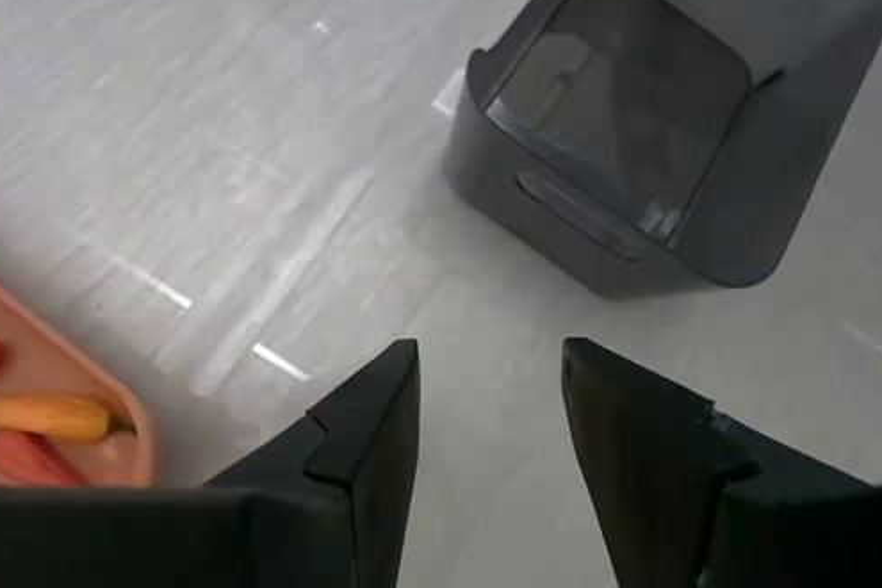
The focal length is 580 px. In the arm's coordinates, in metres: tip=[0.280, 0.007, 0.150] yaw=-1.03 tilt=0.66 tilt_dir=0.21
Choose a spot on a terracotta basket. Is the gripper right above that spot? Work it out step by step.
Terracotta basket: pixel (49, 366)
Where the gripper would land: (374, 407)
Offset right in the picture ≈ -0.131 m
Offset up in the picture ≈ 0.015 m
Picture right, in the arm's axes = (cos(yaw), sin(yaw)) = (cos(-1.03), sin(-1.03)) = (0.515, -0.857)
Picture up, in the arm's axes = (-sin(yaw), cos(yaw)) = (0.857, 0.515)
Move = offset right × picture right + offset up × picture up = -0.131 × (0.515, -0.857) + 0.015 × (0.857, 0.515) = (-0.055, 0.120) m
New position = tip + move = (0.280, 0.007) + (-0.055, 0.120) = (0.225, 0.127) m
Length of the move = √((-0.055)² + 0.120²) = 0.132 m
Lined up (within 0.02 m)? 0.132 ≥ 0.02, so no
